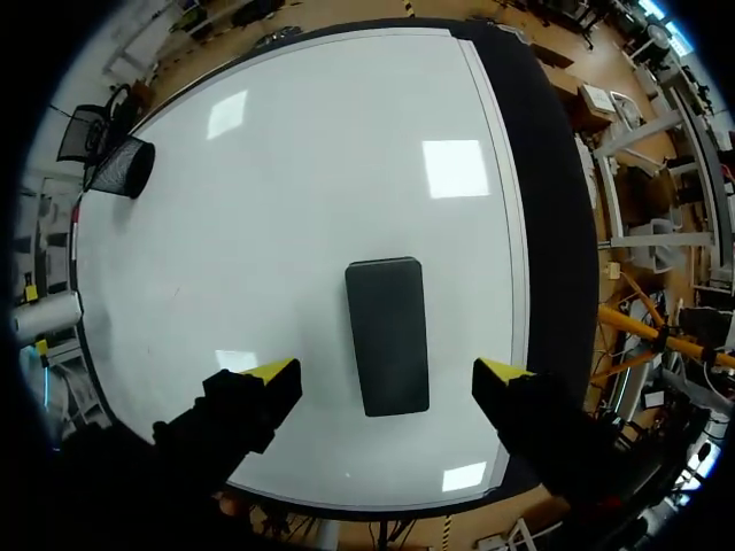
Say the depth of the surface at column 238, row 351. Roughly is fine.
around 0.19 m

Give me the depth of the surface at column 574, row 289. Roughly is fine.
around 0.18 m

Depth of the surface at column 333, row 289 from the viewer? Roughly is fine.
around 0.19 m

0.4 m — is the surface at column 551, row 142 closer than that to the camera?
yes

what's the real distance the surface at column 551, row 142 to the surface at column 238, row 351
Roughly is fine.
around 0.37 m

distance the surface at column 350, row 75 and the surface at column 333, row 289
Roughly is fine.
around 0.20 m

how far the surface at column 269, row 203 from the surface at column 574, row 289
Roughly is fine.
around 0.29 m

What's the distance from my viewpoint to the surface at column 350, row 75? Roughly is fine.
around 0.17 m

